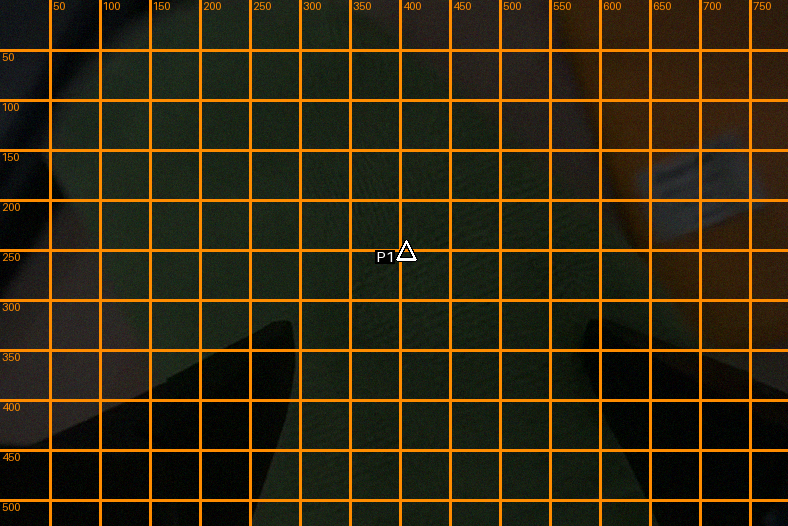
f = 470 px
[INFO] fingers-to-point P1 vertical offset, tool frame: up 1.8 centimetres
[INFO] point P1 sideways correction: left 0.7 centimetres
